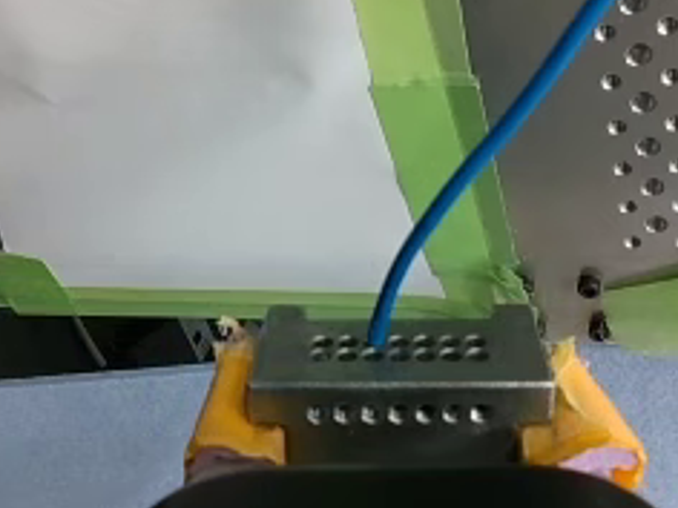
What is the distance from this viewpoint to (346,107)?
0.349 metres

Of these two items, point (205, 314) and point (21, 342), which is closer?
point (205, 314)

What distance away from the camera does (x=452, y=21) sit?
1.003ft

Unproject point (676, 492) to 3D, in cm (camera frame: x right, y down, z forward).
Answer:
(18.6, 13.1, 46.9)

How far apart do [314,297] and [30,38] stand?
0.598ft

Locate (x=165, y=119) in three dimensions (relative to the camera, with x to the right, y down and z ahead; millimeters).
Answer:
(-78, -61, 394)

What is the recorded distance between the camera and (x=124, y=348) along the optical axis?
0.881 m

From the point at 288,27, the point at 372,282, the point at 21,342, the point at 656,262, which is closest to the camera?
the point at 288,27

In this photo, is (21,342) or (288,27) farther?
(21,342)

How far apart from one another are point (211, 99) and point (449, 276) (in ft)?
0.447

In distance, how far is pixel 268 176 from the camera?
15.57 inches

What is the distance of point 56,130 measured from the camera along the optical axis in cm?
43.6

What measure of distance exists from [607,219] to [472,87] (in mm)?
82

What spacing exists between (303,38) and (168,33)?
6.2 centimetres

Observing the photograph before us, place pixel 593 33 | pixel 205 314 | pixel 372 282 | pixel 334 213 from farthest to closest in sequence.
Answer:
pixel 205 314 > pixel 372 282 > pixel 334 213 > pixel 593 33

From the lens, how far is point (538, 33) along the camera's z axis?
0.978ft

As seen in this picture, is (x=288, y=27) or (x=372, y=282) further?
(x=372, y=282)

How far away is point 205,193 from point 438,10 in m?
0.164

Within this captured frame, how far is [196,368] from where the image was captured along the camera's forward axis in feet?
1.545

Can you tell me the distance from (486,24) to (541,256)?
0.118 meters

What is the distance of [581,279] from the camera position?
0.378 meters

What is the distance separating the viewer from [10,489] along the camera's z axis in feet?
1.809

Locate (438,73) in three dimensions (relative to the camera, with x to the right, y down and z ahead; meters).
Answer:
(0.037, -0.068, 0.323)
